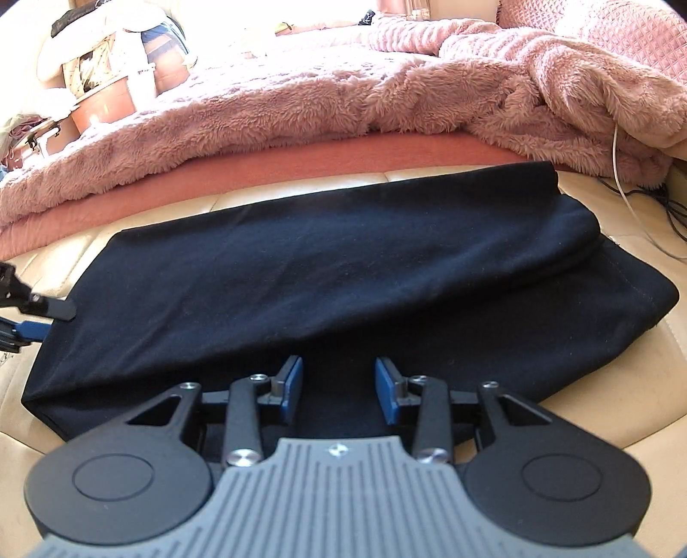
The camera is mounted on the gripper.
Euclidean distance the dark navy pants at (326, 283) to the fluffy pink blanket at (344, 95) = 0.308 m.
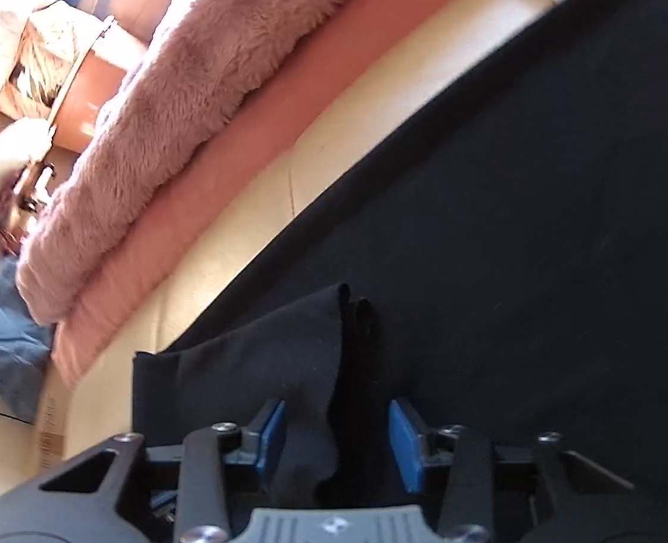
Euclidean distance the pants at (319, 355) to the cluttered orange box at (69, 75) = 1.851 m.
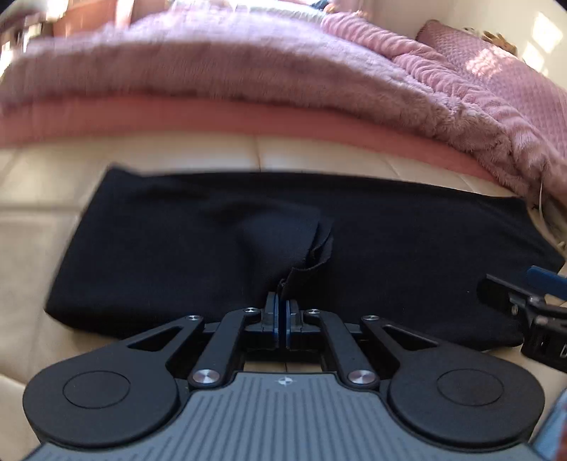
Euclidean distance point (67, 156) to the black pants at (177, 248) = 0.239 m.
